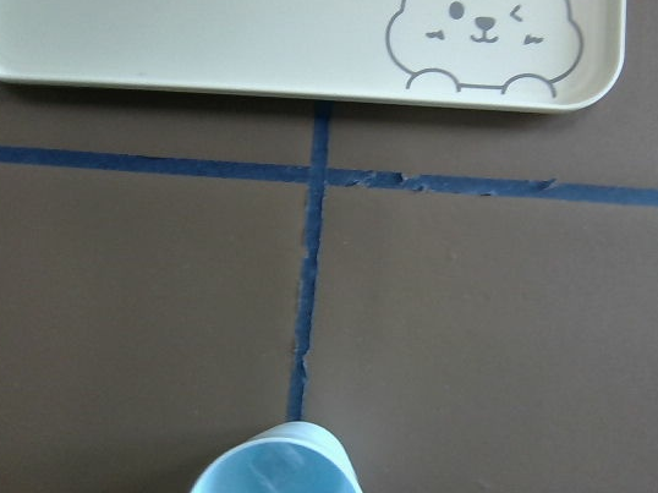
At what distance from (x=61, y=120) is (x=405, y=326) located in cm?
23.1

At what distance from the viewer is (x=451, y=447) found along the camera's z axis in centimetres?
30.6

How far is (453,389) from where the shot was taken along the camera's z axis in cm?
30.9

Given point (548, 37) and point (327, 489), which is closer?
point (327, 489)

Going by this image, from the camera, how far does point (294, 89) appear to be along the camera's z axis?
32.0cm

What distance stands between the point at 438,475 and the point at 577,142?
202 mm

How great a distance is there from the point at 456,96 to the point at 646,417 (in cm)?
20.8

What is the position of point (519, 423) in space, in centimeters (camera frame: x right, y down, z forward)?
(10.5, 9.8, 30.5)

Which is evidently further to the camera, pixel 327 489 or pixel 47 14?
pixel 47 14

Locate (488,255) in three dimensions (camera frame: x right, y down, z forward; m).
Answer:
(0.090, 0.005, 0.315)

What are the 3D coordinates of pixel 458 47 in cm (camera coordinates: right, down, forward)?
(7.5, -11.5, 32.6)

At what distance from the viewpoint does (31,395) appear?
1.060 feet

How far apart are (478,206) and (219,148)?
0.499ft

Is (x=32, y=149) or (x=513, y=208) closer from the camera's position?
(x=513, y=208)

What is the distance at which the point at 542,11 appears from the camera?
0.33m

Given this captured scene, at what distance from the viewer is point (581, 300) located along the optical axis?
1.015 ft

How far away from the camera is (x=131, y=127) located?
0.33 meters

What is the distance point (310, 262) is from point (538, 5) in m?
0.20

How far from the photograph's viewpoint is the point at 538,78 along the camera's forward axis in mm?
321

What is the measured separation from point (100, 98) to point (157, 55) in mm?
41

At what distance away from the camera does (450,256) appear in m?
0.32
